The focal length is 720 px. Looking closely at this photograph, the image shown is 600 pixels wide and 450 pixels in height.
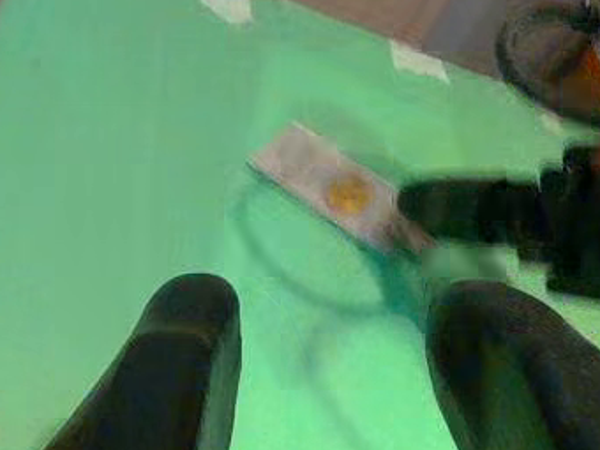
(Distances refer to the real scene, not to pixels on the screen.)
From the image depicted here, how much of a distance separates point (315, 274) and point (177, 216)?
58mm

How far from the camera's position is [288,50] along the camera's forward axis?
0.388m

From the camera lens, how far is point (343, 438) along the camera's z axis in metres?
0.234

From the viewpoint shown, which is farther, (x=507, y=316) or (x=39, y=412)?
(x=39, y=412)

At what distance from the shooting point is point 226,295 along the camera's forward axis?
3.71 inches

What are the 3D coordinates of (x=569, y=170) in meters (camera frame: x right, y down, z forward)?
(0.094, -0.019, 0.252)

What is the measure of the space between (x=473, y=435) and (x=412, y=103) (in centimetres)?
33.8

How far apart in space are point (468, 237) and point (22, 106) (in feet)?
0.610

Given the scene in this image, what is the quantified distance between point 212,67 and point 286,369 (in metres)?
0.167

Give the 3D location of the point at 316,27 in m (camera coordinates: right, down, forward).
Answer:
(0.010, -0.114, 0.418)

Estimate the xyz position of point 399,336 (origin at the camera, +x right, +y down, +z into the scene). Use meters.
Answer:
(0.039, 0.043, 0.278)

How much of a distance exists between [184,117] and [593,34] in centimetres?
16.5

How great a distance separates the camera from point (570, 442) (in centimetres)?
6.4

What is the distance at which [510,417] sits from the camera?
0.247 ft

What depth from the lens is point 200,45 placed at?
0.357 metres

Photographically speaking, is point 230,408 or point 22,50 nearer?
point 230,408

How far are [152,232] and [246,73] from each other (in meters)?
0.127

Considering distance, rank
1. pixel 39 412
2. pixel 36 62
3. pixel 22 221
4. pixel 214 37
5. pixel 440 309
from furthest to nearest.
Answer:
pixel 214 37 > pixel 36 62 > pixel 22 221 > pixel 39 412 > pixel 440 309

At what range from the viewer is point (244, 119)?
0.331 metres

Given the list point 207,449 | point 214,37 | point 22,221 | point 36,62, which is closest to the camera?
point 207,449

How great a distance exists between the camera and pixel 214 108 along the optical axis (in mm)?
327

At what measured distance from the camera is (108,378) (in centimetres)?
7.0

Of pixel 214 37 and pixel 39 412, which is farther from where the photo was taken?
pixel 214 37
